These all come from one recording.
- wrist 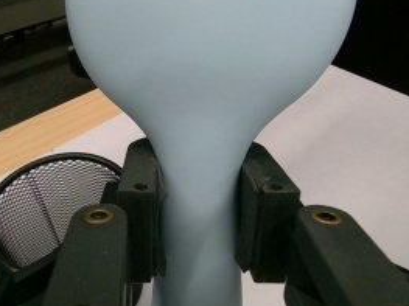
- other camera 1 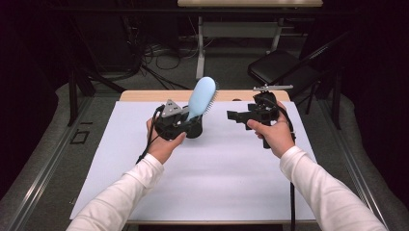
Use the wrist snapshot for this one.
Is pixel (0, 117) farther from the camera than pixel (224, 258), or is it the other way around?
That's pixel (0, 117).
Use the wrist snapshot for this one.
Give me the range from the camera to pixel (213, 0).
About 7.1 centimetres from the camera.
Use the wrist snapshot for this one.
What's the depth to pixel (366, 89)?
The camera is 48.1 centimetres from pixel (366, 89).
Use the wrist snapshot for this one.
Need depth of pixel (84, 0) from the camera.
Pixel (84, 0) sits about 7.7 centimetres away.
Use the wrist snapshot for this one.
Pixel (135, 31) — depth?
7.6 centimetres, roughly.
